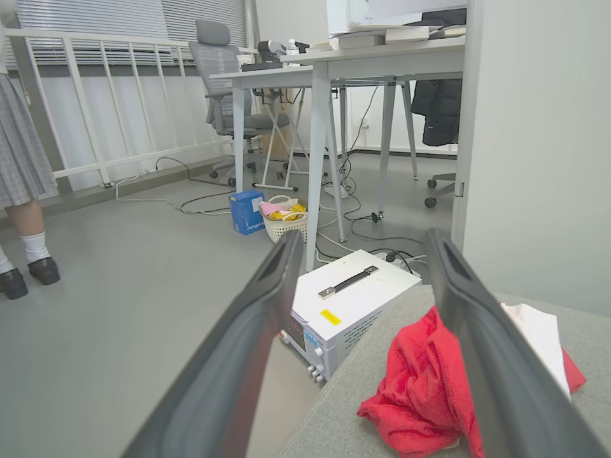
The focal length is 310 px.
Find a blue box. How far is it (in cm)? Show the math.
Location: (244, 202)
Edges: (244, 190), (253, 232)
Size in the image = sqrt((253 - 244)**2 + (232 - 190)**2) = 43 px
Physical size ~ 21.3 cm
Distance from the camera = focal length * physical size / size in the image = 310 * 21.3 / 43 = 153.6 cm
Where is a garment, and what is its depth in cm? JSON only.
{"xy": [3, 182], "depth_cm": 96.5}
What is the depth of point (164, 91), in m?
2.369
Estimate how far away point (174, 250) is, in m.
1.454
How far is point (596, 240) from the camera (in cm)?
56.6
